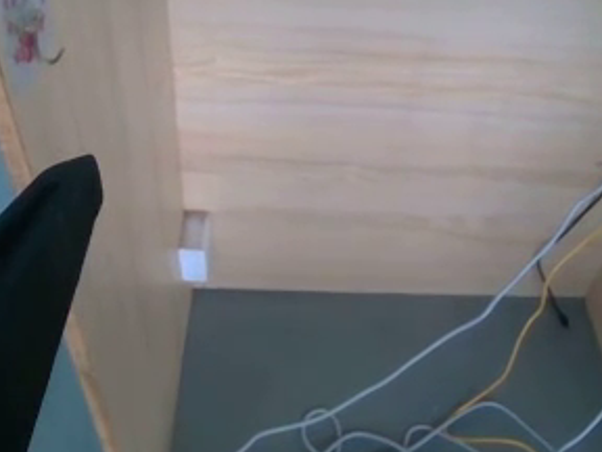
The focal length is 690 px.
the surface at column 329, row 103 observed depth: 0.98 m
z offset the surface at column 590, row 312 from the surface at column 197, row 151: 0.24 m
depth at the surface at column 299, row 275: 1.25 m
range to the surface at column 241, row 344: 1.21 m
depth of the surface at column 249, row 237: 1.18 m
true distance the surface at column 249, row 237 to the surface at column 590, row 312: 0.63 m
